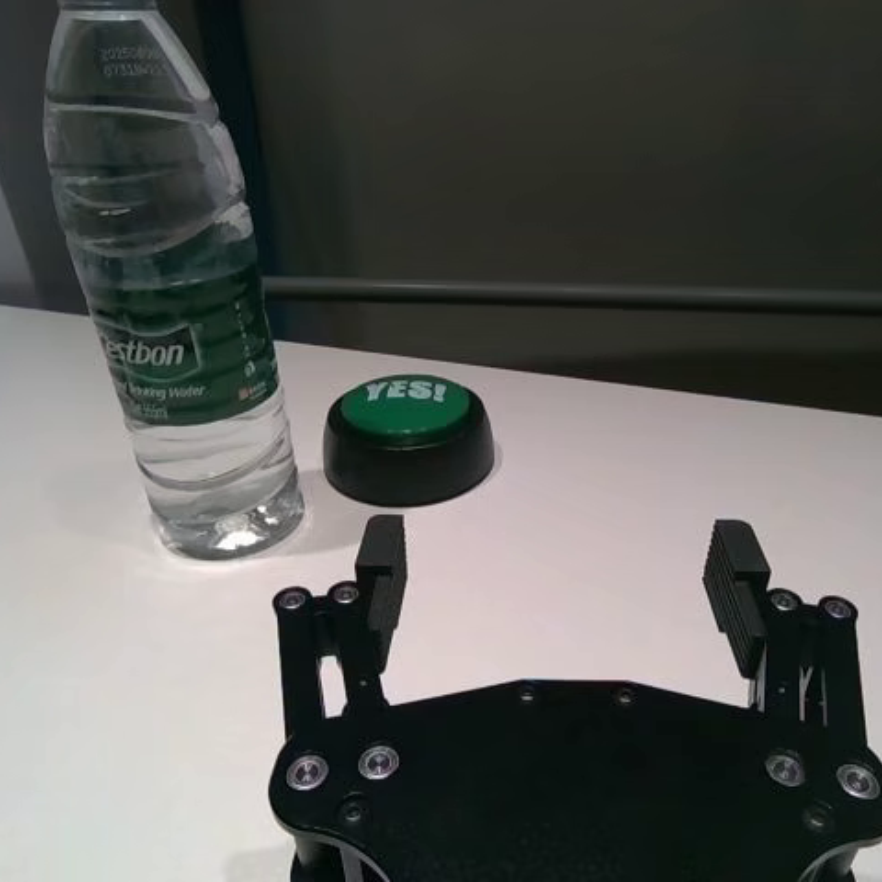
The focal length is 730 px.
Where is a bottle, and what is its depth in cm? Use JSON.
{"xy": [147, 182], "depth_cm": 23.1}
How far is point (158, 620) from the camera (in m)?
0.276
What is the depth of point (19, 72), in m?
0.559
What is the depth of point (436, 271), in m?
0.926
